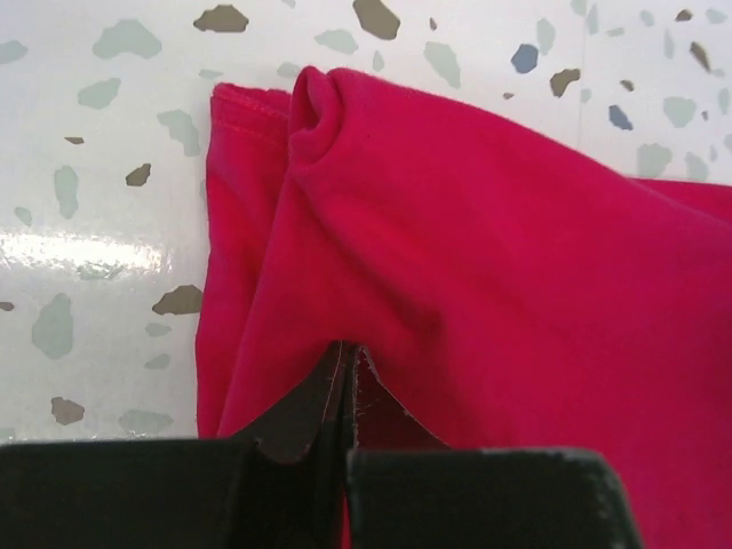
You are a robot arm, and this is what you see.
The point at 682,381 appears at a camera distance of 7.6 inches.
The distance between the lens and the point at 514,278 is 6.7 inches.
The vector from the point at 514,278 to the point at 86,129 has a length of 6.4 inches.
